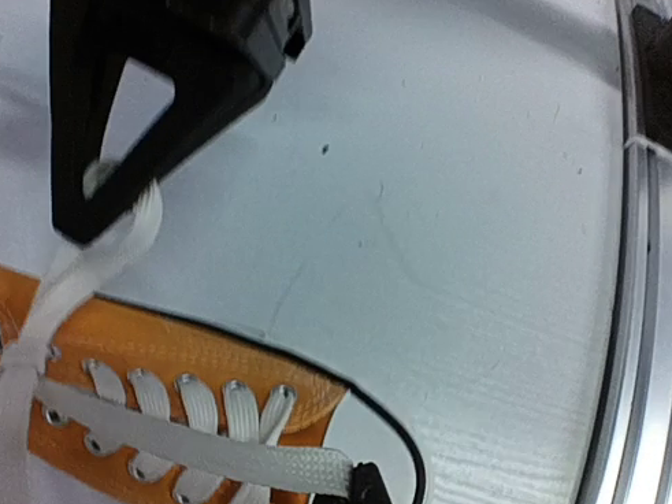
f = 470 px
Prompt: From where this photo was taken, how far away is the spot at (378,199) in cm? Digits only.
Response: 24.3

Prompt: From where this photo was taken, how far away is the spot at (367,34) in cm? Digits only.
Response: 29.8

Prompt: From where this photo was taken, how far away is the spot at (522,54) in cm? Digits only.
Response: 31.3

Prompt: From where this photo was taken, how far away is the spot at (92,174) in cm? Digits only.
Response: 13.3

